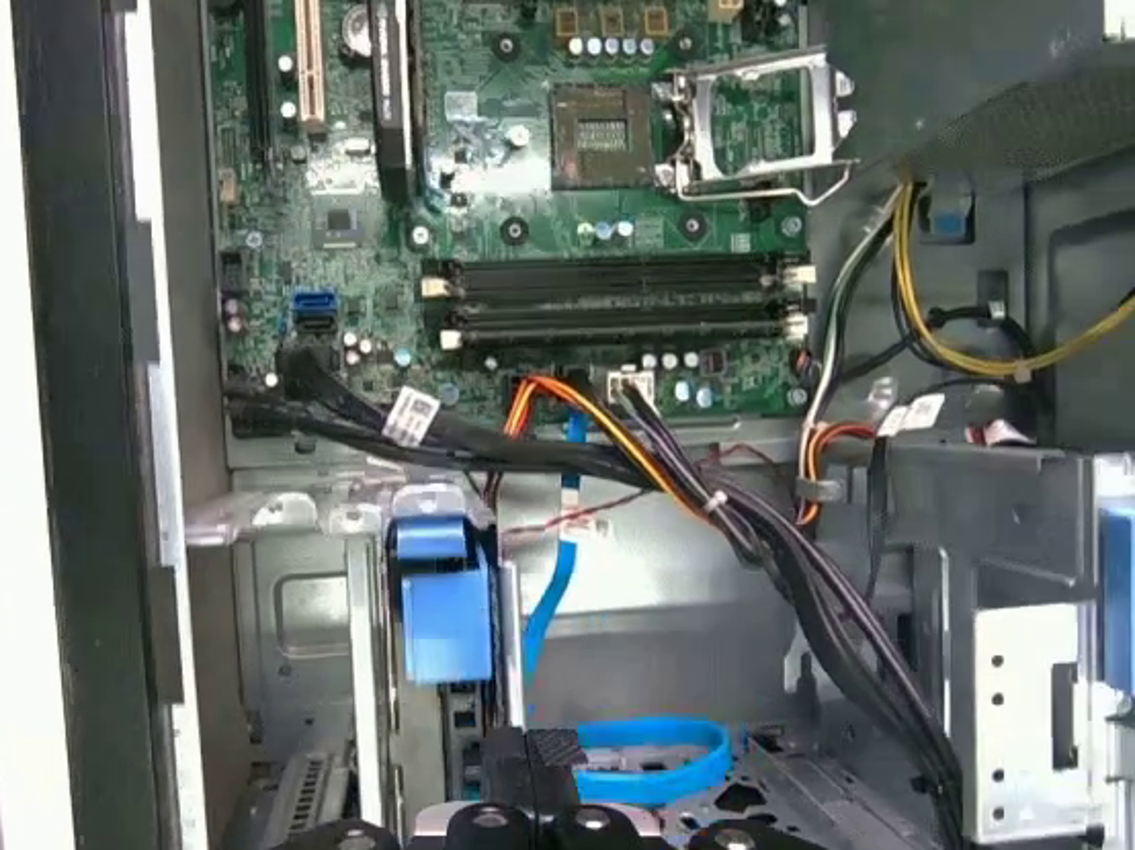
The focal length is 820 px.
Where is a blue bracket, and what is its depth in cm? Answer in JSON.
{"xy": [445, 570], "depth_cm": 20.1}
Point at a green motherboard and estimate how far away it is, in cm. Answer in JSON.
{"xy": [445, 216], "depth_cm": 33.3}
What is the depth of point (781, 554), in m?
0.281
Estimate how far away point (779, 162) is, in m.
0.324
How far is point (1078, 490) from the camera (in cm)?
21.1
